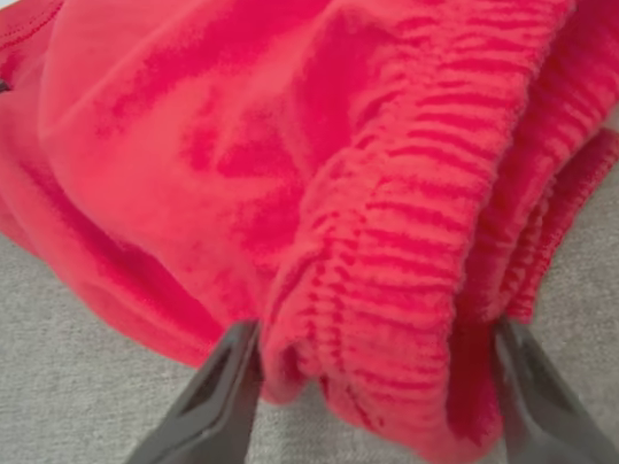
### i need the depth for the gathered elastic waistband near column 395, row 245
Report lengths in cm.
roughly 7.9 cm

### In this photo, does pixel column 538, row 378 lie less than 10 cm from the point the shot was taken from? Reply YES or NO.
YES

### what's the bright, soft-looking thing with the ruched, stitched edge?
a reddish-pink piece of clothing

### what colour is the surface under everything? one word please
grey

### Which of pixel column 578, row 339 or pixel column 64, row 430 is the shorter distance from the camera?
pixel column 578, row 339

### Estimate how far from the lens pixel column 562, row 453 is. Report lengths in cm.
roughly 6.8 cm

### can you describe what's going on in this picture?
a bright reddish-pink garment is bunched up on a plain grey surface, with its gathered, stitched band towards the camera. two dark gripper fingers come in from the bottom, on either side of the band's near end.

